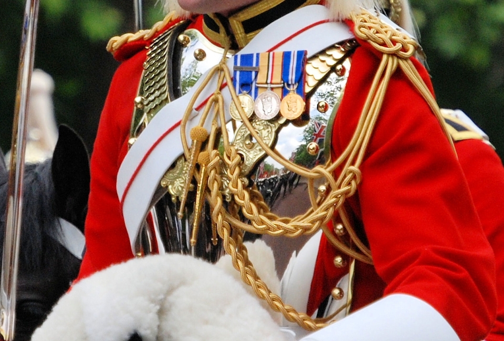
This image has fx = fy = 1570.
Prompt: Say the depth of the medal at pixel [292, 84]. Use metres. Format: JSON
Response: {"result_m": 2.17}

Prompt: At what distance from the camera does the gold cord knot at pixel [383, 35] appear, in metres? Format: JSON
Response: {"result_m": 2.15}

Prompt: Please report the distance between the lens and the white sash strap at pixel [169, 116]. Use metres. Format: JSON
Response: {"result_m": 2.25}

